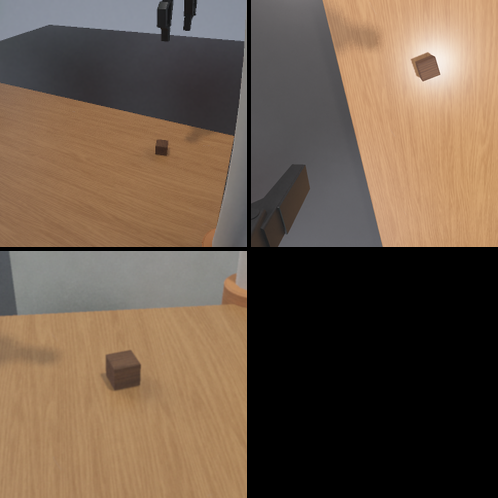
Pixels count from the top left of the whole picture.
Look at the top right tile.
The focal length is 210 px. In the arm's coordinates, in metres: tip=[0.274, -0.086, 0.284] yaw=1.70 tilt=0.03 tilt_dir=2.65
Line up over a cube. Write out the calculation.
Cube: pixel (427, 68)
Spot straight below the gripper: (392, 72)
Gap right in the picture ≈ 0.058 m
Gap up in the picture ≈ 0.015 m
Picture right, in the arm's axes = (cos(yaw), sin(yaw)) = (cos(1.70), sin(1.70)) = (-0.129, 0.992)
Picture up, in the arm's axes = (-sin(yaw), cos(yaw)) = (-0.992, -0.129)
Move = gap right * picture right + gap up * picture up = 0.058 * (-0.129, 0.992) + 0.015 * (-0.992, -0.129) = (-0.022, 0.056) m
New position = tip + move = (0.274, -0.086) + (-0.022, 0.056) = (0.252, -0.030) m
Length of the move = sqrt((-0.022)^2 + 0.056^2) = 0.060 m
Lined up to begin with (within 0.02 m)? 0.060 >= 0.02, so no
